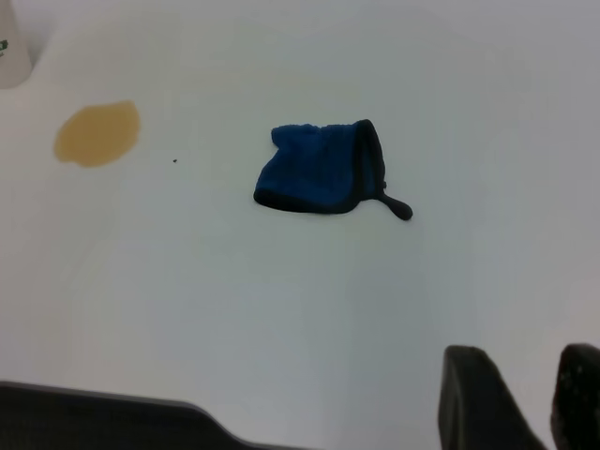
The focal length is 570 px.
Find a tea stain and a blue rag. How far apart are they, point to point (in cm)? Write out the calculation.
Tea stain: pixel (100, 133), depth: about 61.3 cm
Blue rag: pixel (325, 169), depth: about 58.0 cm
Difference in the image plane: about 24.2 cm
Depth difference = 61.3 - 58.0 = 3.3 cm
Distance = sqrt(difference in the image plane^2 + depth difference^2) = sqrt(24.2^2 + 3.3^2) = 24.4 cm
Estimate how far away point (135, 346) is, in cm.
48.6
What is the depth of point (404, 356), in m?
0.479
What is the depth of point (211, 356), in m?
0.481
